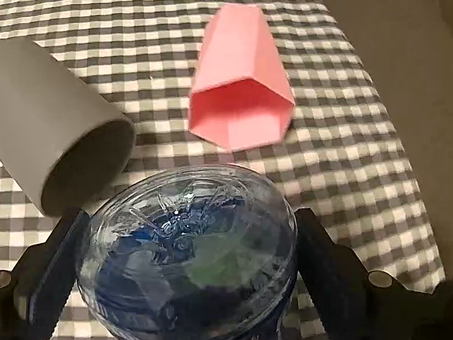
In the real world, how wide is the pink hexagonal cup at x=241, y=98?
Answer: 5.7 cm
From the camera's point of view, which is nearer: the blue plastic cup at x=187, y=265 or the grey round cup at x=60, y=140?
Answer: the blue plastic cup
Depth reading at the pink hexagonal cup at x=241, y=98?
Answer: 22.2 cm
